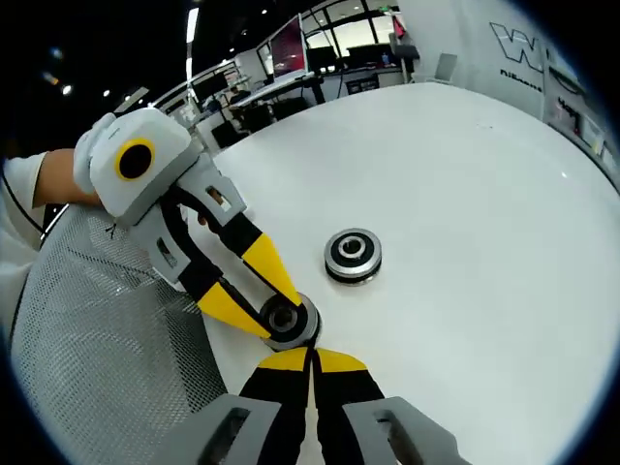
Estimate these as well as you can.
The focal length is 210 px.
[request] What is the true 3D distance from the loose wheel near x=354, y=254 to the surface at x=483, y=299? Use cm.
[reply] approx. 10.5 cm
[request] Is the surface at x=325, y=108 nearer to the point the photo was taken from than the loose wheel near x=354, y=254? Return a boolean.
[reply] false
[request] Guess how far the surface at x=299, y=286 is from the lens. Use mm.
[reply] approx. 158 mm
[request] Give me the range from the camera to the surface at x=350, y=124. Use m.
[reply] approx. 0.353 m
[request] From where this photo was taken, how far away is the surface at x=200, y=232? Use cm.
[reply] approx. 25.1 cm
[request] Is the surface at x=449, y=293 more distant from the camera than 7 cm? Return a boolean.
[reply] true
